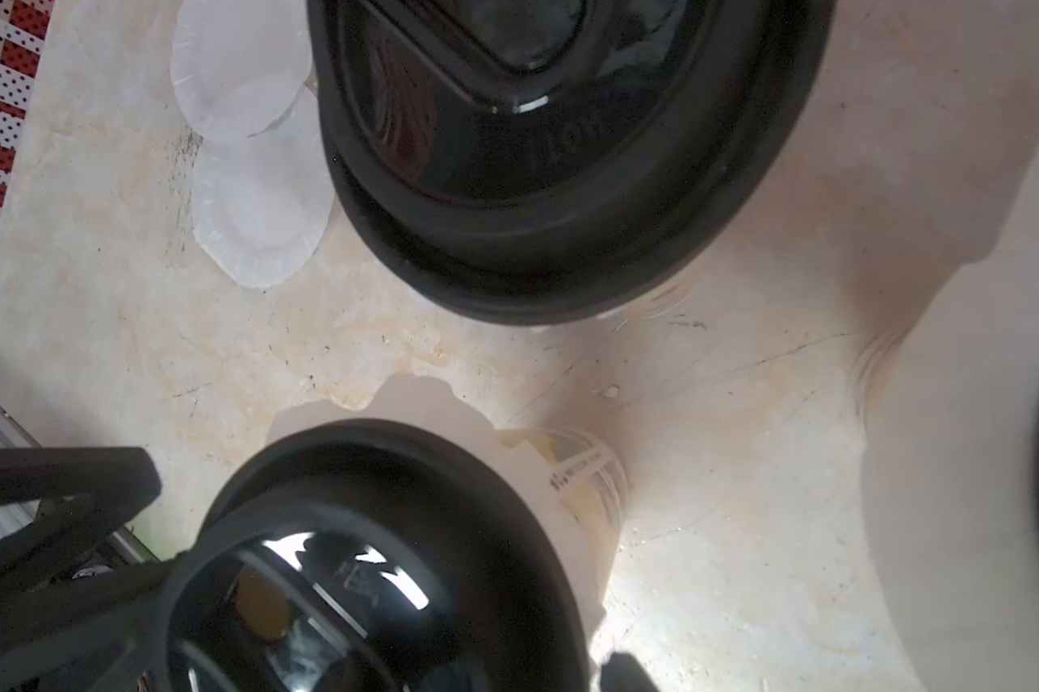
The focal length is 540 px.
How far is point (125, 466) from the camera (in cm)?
13.1
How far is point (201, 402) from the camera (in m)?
0.359
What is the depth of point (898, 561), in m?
0.080
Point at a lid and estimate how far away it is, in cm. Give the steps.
Position in the image: (561, 93)
Edge pixels: (321, 122), (793, 122)
Apparent span = 793 - 321 = 472 px
Real span: about 7.6 cm
Distance = focal length * real span / apparent span = 540 * 7.6 / 472 = 8.7 cm
